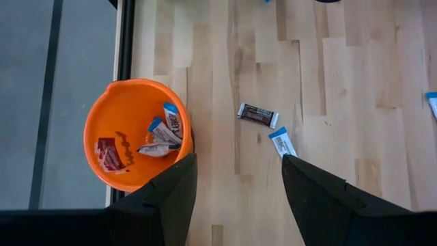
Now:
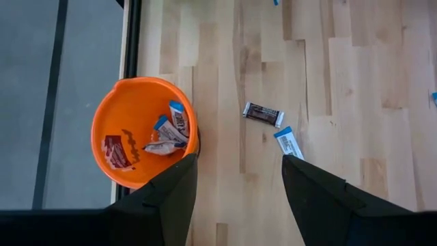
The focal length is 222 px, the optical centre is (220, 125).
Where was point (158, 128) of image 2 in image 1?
[152, 130]
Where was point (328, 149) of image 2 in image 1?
[322, 150]
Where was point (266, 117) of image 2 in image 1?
[261, 118]
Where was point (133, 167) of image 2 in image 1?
[127, 169]
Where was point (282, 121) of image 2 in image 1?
[277, 122]
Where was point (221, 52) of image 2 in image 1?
[215, 53]
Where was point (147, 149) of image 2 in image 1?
[141, 152]
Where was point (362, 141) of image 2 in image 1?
[357, 141]
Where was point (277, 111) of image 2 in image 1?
[272, 112]
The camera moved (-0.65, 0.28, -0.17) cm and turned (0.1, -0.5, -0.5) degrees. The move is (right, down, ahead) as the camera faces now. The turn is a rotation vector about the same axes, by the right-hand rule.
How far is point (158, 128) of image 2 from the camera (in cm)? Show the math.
In image 1: (152, 130)
Lens distortion: small
Without the rotation = (152, 130) rotated by (-0.1, 0.5, 0.5) degrees = (154, 130)
Shift in x = 154 - 158 = -4 px, too small to triangulate
Depth: about 43.3 cm
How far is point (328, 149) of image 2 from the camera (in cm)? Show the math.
In image 1: (322, 150)
Lens distortion: small
Without the rotation = (322, 150) rotated by (-0.1, 0.5, 0.5) degrees = (324, 151)
Shift in x = 324 - 328 = -4 px, too small to triangulate
Depth: about 41.4 cm
